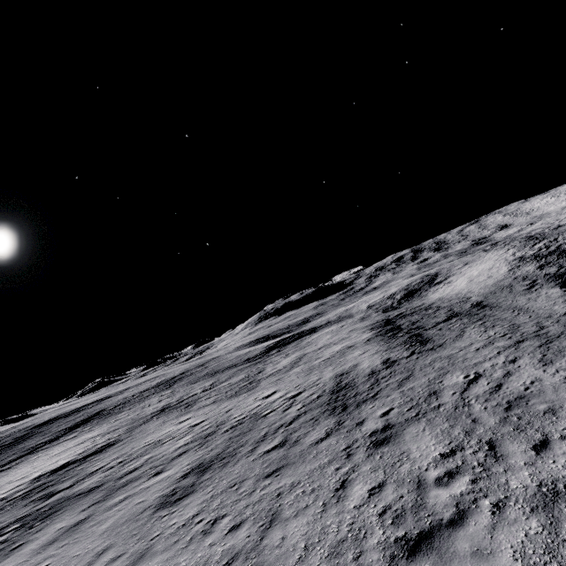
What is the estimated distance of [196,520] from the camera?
9078mm

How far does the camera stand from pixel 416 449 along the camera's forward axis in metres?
8.54

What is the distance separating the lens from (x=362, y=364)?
1925 centimetres

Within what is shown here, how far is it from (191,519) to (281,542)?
4.06 m

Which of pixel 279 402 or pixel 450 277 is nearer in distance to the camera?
pixel 279 402

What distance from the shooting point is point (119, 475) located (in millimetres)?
16156

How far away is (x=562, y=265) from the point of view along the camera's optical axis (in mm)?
25172

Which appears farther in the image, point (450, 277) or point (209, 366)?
point (209, 366)

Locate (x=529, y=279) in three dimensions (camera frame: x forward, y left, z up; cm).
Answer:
(2550, -2219, 36)

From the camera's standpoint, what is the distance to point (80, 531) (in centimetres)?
1136

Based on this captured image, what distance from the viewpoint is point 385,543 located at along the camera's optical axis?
5824mm

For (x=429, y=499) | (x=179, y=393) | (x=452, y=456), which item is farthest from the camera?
(x=179, y=393)

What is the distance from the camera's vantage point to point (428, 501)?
647 centimetres

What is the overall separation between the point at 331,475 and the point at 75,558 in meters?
9.11

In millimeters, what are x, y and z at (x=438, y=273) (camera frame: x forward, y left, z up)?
(50938, -27936, 1671)

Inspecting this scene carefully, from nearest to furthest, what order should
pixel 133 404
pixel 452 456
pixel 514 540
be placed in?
1. pixel 514 540
2. pixel 452 456
3. pixel 133 404

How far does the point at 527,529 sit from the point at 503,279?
30.0 meters

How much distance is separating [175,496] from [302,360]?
57.9 feet

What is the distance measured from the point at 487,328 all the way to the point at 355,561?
16.4 meters

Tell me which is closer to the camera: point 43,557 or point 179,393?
point 43,557

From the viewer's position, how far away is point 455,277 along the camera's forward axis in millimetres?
42438

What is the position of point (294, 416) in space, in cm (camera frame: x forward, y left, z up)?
(1502, -59, -707)

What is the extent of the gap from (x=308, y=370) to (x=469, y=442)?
51.2ft
